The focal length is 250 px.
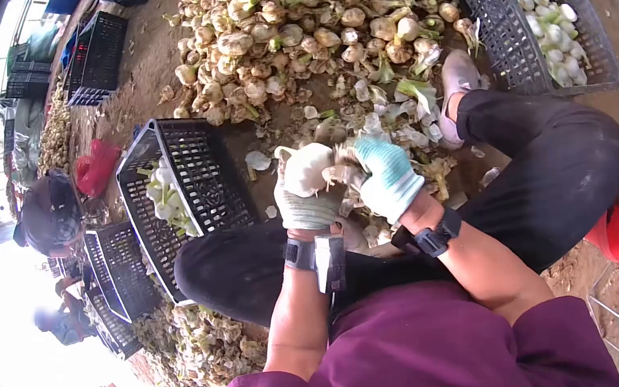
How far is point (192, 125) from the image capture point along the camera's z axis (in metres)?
0.598

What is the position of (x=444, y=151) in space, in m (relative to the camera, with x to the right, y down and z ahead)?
(0.326, -0.103, 0.538)

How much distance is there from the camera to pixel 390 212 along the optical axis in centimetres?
25.4

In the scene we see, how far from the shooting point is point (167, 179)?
0.618 m

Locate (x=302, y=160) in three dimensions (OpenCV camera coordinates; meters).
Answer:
(-0.008, -0.038, 0.286)

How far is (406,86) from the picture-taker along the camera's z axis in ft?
1.649

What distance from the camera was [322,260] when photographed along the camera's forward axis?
0.278m

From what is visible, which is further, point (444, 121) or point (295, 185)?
point (444, 121)

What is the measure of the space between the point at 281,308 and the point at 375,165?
0.718ft

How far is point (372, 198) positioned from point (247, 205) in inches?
19.89

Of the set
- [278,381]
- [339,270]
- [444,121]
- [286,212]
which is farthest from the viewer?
[444,121]

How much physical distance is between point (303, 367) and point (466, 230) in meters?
0.247

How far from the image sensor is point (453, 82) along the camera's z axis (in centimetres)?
43.2

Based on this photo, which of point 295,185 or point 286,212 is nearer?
point 295,185

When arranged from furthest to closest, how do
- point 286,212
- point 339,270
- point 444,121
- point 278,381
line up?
point 444,121
point 286,212
point 339,270
point 278,381

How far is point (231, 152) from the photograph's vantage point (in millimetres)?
720

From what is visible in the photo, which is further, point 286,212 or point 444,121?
point 444,121

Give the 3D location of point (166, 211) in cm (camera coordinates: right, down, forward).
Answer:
(-43.4, 5.4, 66.1)

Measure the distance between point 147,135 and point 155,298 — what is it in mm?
882

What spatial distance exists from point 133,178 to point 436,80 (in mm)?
906

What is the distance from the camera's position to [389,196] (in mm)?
250

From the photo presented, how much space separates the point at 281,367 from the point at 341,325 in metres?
0.098

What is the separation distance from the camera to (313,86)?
1.971 feet
